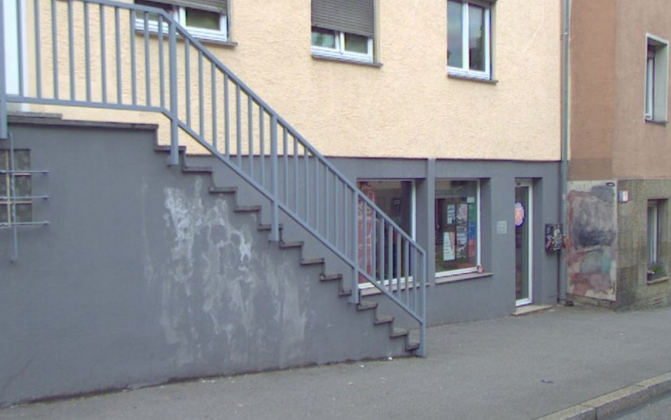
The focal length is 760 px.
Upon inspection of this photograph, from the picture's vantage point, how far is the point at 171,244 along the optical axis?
21.1 feet

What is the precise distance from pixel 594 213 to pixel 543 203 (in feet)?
3.33

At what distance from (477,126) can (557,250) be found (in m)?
3.33

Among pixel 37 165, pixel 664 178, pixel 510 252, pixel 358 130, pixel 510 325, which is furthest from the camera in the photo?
pixel 664 178

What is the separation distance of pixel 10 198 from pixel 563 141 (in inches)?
432

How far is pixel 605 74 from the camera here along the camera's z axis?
15.0 meters

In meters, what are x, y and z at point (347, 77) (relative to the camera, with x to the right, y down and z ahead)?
(0.12, -1.64, 9.95)

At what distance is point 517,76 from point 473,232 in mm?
2597

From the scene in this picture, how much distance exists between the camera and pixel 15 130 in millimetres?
5371

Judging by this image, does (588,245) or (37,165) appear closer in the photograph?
(37,165)

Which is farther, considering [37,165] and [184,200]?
[184,200]

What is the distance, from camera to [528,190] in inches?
554

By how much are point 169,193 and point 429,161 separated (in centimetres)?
566

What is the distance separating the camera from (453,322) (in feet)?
37.8

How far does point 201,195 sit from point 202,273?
0.67 meters

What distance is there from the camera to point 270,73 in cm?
899

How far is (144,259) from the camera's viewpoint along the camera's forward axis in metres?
6.22

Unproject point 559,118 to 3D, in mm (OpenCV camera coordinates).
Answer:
(3896, -1526, 14094)

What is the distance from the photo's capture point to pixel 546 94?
13.7 metres

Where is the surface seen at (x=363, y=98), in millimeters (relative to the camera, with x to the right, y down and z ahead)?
(337, -1411, 10199)

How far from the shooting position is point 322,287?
7807 mm

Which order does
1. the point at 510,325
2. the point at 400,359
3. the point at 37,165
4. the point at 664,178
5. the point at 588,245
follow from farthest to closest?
the point at 664,178, the point at 588,245, the point at 510,325, the point at 400,359, the point at 37,165
